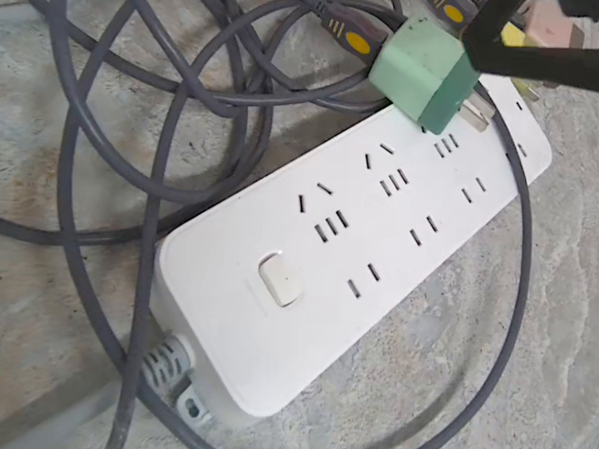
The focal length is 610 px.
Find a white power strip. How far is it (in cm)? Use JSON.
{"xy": [287, 271], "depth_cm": 23.0}
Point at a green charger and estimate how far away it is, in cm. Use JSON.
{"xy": [422, 69], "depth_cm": 28.5}
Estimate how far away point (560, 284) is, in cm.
34.8
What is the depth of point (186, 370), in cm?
22.0
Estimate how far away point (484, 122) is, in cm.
32.1
